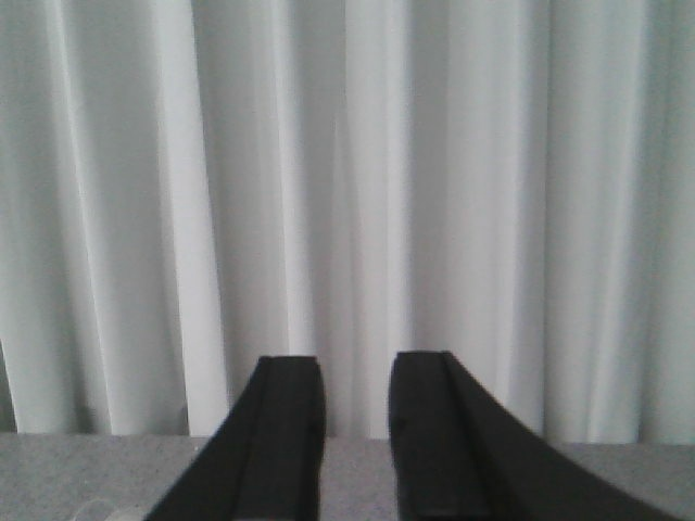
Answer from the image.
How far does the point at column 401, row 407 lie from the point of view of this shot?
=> about 3.7 inches
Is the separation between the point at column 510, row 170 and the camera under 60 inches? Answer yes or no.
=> yes
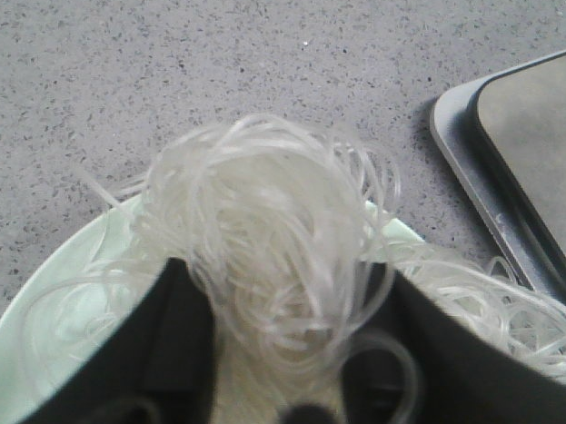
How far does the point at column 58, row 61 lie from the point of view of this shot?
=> about 8.2 inches
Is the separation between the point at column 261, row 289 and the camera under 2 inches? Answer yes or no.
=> no
